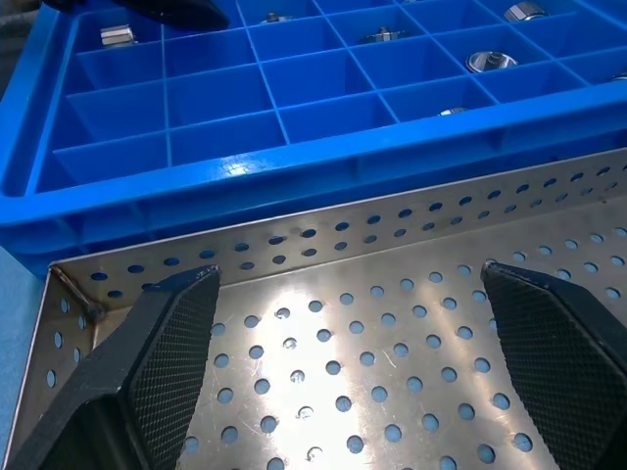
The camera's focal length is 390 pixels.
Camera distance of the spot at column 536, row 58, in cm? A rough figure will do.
About 26 cm from the camera.

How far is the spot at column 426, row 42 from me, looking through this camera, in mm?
Around 267 mm.

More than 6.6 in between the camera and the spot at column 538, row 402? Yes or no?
No

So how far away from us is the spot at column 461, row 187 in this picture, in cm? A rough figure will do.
The spot at column 461, row 187 sits about 18 cm away.

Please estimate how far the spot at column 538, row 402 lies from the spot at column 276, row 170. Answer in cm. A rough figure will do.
The distance is about 12 cm.

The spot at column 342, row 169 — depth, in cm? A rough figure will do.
Somewhere near 18 cm.

